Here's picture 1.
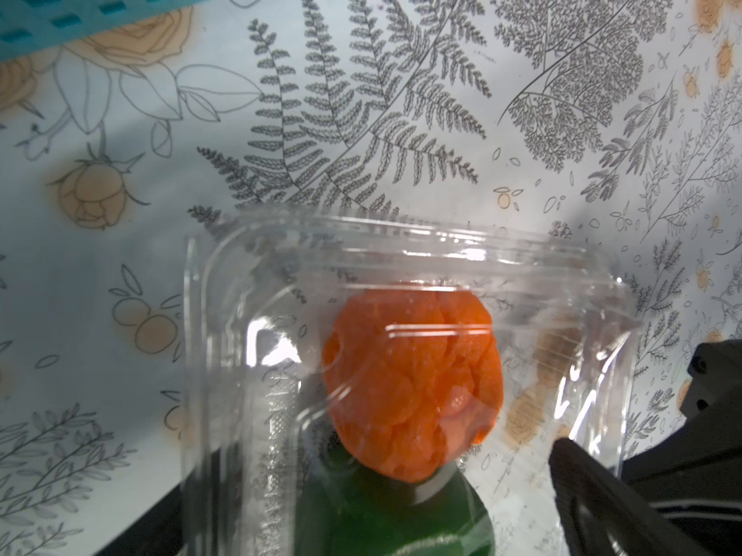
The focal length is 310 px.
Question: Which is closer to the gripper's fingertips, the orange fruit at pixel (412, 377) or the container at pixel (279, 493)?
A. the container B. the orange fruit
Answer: B.

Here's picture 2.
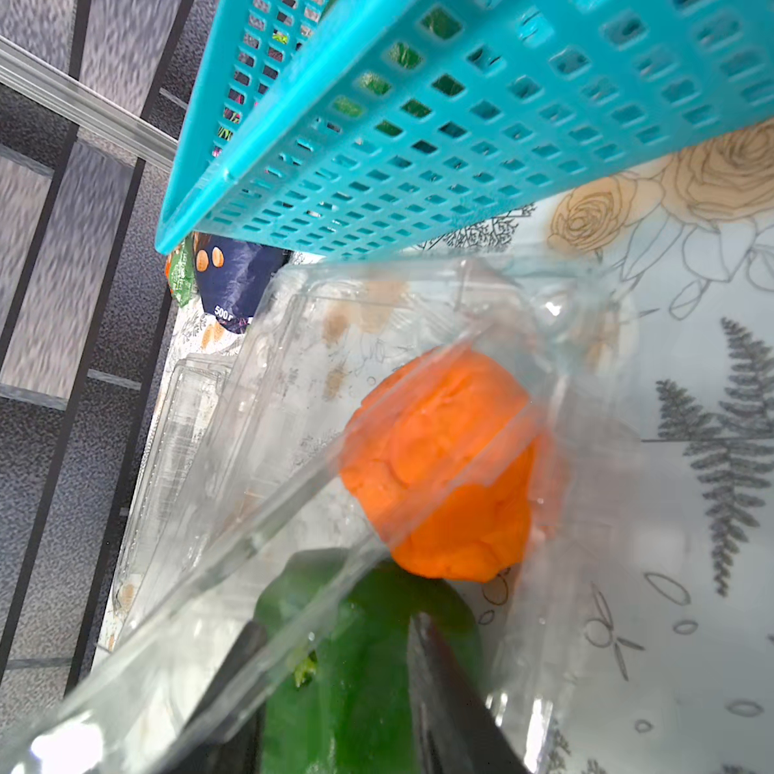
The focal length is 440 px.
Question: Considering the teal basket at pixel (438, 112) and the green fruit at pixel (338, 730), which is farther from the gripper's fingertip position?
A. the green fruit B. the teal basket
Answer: B.

